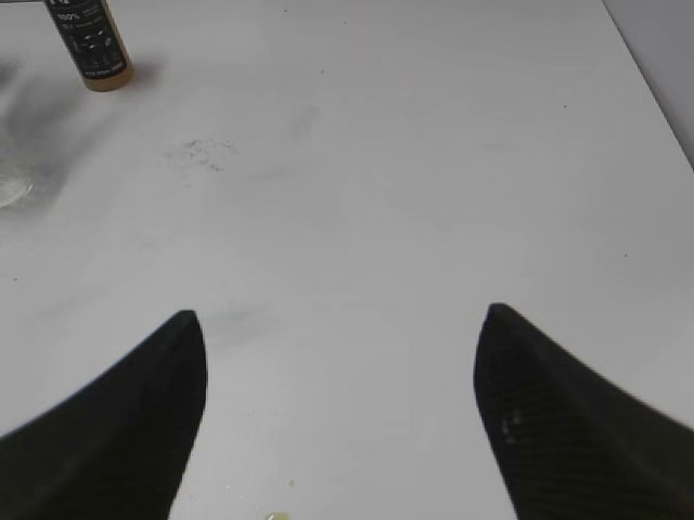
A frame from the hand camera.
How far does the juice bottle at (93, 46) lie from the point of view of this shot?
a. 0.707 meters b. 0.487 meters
b
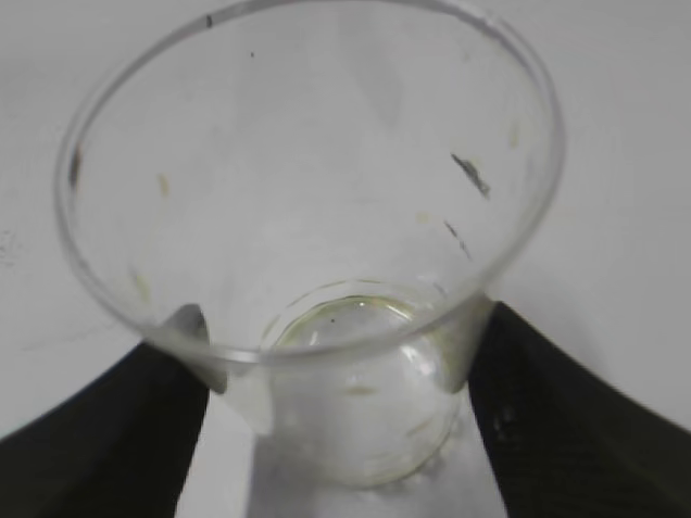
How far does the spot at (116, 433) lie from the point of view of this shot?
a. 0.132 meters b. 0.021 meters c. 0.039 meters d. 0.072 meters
d
